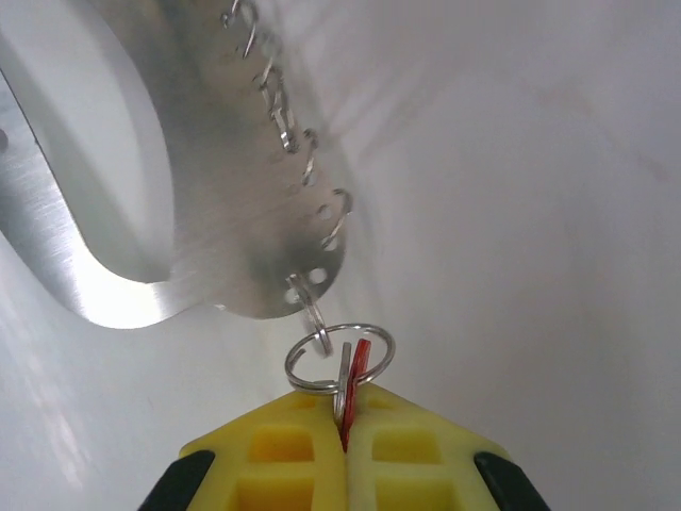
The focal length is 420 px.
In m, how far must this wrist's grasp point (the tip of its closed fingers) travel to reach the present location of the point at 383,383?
0.059

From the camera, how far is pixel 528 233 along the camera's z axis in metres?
0.160

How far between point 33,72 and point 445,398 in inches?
6.66

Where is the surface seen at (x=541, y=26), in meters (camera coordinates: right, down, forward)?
(0.076, -0.086, 0.156)

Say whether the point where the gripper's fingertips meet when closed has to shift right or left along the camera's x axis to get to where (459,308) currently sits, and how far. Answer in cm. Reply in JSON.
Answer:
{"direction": "right", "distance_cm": 4.3}

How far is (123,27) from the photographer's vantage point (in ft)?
0.402

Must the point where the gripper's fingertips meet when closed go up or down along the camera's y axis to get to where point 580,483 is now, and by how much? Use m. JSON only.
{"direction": "down", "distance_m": 0.062}

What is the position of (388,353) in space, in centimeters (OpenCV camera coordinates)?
(1.8, 3.5, 14.8)

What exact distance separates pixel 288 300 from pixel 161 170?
5.6cm

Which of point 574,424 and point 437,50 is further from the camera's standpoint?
point 574,424

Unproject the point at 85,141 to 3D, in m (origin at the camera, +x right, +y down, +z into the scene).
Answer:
(-0.074, -0.034, 0.122)

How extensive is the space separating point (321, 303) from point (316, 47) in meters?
0.085

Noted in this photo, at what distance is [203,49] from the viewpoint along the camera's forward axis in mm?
128

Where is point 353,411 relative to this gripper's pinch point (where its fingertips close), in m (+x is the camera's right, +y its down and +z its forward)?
(0.001, -0.005, -0.018)

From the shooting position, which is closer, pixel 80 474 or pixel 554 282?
pixel 80 474

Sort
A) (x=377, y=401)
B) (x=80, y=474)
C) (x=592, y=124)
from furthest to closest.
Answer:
(x=592, y=124) → (x=80, y=474) → (x=377, y=401)

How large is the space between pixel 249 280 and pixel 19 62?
89 mm

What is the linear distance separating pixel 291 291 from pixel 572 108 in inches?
5.09

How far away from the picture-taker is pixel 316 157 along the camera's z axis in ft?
0.454

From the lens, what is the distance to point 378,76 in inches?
5.58

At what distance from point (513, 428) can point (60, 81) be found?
0.196m

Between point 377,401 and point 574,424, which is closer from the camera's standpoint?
point 377,401

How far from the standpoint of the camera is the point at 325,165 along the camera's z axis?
5.49 inches

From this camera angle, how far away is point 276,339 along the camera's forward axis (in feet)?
0.457

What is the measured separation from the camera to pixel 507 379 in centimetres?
16.2

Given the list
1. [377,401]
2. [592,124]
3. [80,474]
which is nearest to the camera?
[377,401]

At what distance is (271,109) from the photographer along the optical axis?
0.436ft
